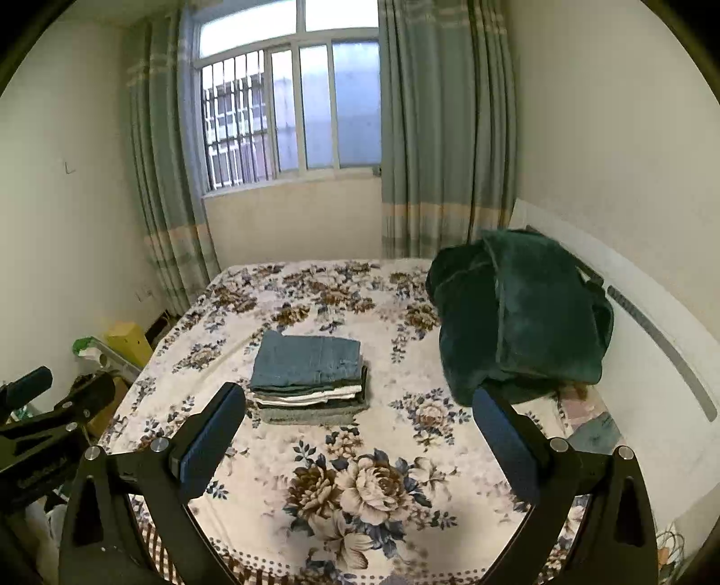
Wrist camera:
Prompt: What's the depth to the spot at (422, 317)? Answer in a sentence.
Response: The spot at (422, 317) sits about 3.8 ft away.

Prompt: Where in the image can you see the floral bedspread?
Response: (369, 491)

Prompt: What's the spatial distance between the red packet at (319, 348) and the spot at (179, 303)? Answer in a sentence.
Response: I can't tell, because I don't see any red packet.

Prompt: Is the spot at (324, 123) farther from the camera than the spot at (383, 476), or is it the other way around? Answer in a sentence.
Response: The spot at (324, 123) lies farther out.

